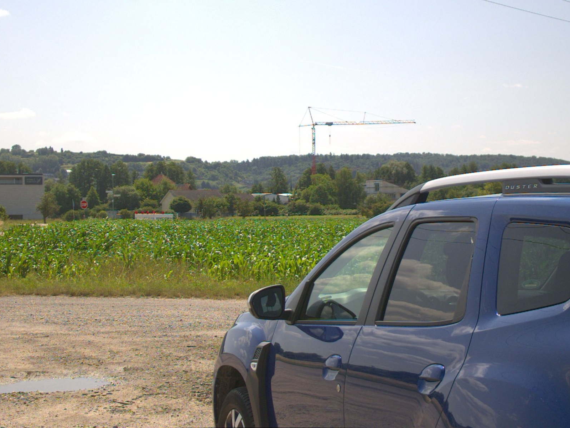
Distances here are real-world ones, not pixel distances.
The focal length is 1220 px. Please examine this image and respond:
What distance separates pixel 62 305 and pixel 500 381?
15.9 metres

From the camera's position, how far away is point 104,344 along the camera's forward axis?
550 inches

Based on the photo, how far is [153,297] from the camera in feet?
66.3

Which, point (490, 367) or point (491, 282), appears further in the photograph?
point (491, 282)

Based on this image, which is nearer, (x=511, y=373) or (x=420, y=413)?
(x=511, y=373)

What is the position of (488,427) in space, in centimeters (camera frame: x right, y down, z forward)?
(61, 64, 370)

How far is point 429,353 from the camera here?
14.1 feet

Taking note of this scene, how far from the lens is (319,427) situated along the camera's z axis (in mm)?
5270

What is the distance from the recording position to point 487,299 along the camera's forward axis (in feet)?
13.2

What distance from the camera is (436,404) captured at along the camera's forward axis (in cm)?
411

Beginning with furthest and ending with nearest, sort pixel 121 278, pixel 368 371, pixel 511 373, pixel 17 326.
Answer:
pixel 121 278 > pixel 17 326 > pixel 368 371 > pixel 511 373

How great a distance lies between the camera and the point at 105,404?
32.2ft

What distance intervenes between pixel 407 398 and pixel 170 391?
6.28m

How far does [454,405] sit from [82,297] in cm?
1705

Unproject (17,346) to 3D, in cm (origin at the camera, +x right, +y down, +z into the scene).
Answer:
(-304, 149, 1381)

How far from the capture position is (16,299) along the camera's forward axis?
20351 mm

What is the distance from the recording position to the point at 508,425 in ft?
11.7

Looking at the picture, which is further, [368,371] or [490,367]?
[368,371]

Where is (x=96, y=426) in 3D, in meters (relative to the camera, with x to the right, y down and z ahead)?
(-1.38, 1.54, 8.90)

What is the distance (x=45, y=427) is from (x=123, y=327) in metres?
7.10

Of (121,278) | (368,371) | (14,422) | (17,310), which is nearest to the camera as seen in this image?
(368,371)

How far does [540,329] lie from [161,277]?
1870 centimetres

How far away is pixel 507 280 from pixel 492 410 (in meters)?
0.52
